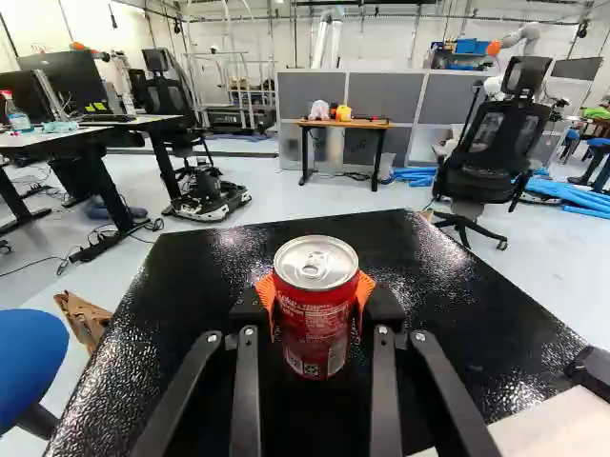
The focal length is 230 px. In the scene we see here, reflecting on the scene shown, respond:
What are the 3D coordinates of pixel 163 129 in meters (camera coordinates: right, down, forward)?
(-1.137, -0.825, 1.701)

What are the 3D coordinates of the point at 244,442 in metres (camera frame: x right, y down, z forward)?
(-0.025, 0.072, 0.079)

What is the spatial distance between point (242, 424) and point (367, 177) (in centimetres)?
312.6

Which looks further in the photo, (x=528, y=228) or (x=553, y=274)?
(x=528, y=228)

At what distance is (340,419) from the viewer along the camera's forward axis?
0.170 m

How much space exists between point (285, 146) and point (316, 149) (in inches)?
17.94

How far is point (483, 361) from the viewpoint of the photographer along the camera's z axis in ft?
0.675

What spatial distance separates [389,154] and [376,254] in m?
2.704

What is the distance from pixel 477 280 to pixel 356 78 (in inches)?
113.10

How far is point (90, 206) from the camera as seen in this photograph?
2266 mm

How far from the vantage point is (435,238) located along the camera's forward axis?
1.229 feet

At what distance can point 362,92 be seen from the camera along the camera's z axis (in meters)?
2.575

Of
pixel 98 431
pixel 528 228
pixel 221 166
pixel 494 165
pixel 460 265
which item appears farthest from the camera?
pixel 221 166

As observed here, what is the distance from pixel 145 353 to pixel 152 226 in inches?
82.18

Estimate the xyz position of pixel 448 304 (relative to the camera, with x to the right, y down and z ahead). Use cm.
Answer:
(15.3, 7.5, 26.0)

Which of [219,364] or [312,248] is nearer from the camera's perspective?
[219,364]

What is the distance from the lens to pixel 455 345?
21.9 cm

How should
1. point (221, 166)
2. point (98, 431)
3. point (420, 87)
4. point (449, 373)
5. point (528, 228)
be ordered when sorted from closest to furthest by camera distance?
point (449, 373) < point (98, 431) < point (528, 228) < point (420, 87) < point (221, 166)

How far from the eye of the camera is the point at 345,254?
6.34 inches

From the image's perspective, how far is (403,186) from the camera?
9.297ft

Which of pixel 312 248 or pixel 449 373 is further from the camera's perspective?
pixel 312 248

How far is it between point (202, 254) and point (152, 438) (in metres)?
0.278

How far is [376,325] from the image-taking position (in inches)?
5.16
